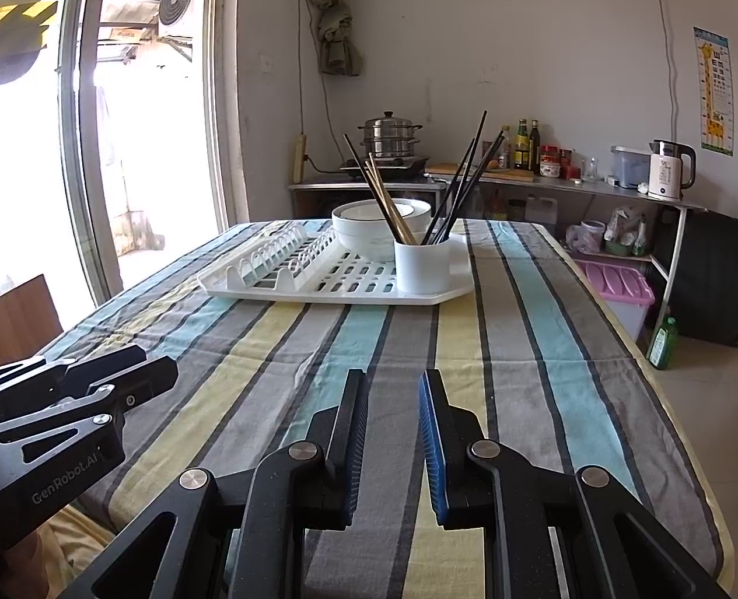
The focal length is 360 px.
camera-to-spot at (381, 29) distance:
154 cm
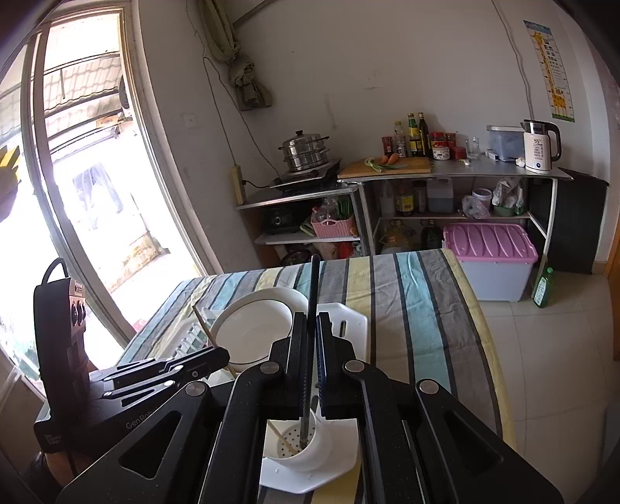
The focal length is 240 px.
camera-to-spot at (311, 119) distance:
136 cm
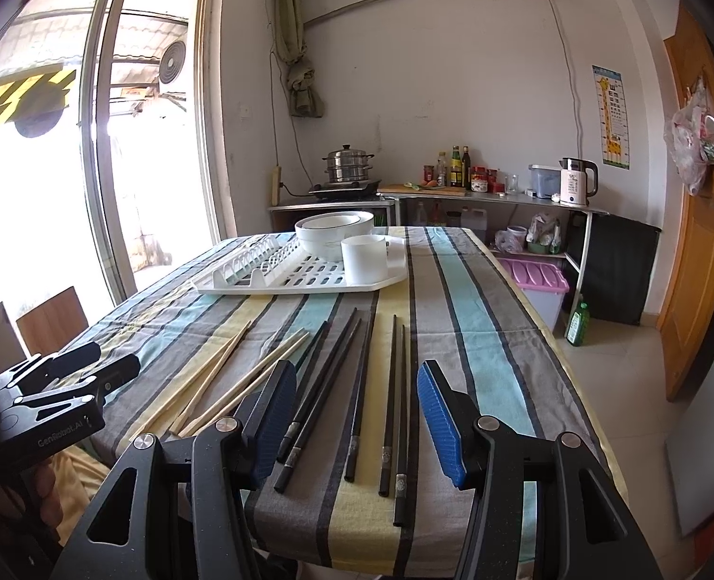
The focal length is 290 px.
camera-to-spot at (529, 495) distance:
13 cm
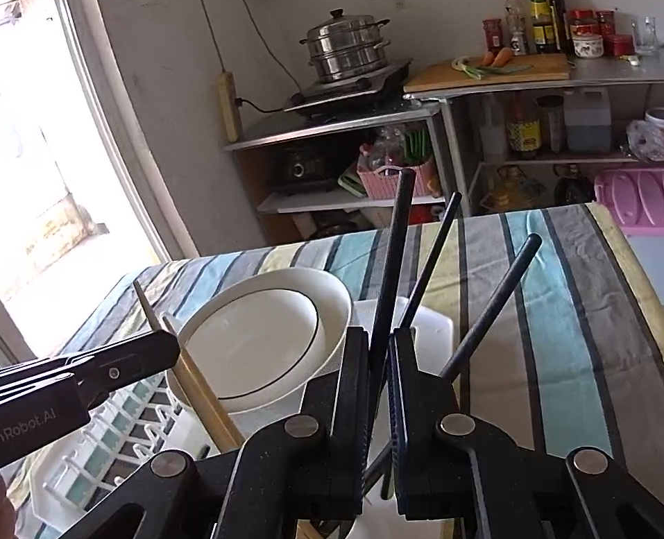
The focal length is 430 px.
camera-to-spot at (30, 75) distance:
216 cm
